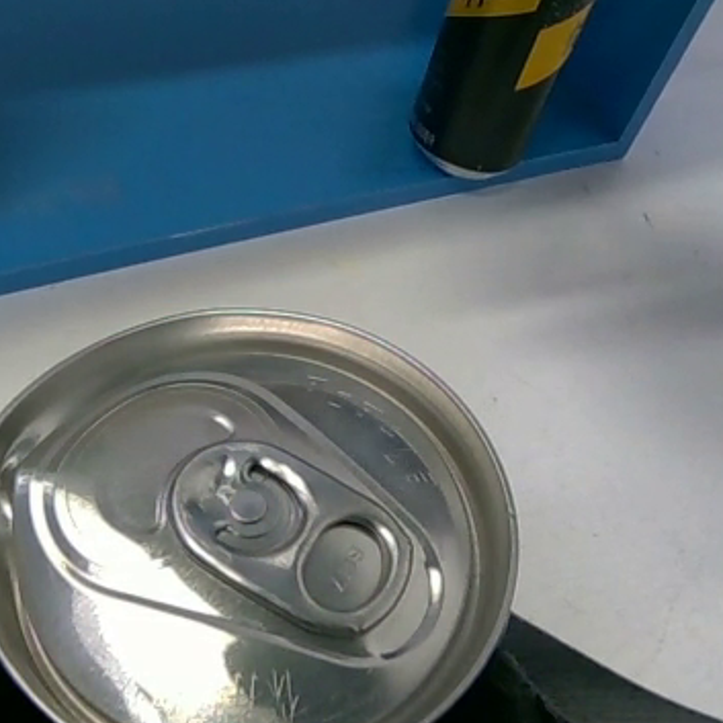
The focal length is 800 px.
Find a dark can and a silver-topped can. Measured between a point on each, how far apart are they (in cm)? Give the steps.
Dark can: pixel (511, 27), depth ≈ 32.7 cm
Silver-topped can: pixel (242, 535), depth ≈ 8.7 cm
Gap in the image plane ≈ 21.2 cm
Depth gap = 32.7 - 8.7 = 24.0 cm
Straight-line distance = sqrt(gap in the image plane^2 + depth gap^2) = sqrt(21.2^2 + 24.0^2) = 32.0 cm
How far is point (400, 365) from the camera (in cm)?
9.9
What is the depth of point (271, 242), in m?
0.368
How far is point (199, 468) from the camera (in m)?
0.092
